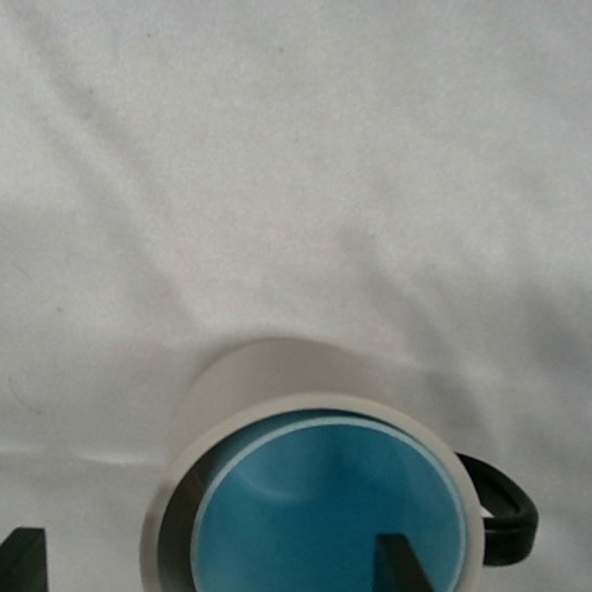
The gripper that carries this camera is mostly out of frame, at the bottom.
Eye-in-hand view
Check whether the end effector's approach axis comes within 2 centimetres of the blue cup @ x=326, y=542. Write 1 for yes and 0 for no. 0
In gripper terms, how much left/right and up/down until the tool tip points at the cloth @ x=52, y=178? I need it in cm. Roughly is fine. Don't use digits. Left by six centimetres, up by eleven centimetres.
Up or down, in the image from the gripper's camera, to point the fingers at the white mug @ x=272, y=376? Up.
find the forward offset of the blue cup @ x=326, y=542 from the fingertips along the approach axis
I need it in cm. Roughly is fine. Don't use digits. Five centimetres.
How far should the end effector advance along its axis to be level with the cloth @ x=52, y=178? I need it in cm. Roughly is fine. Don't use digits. Seven centimetres.
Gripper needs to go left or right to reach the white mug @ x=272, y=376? Right.
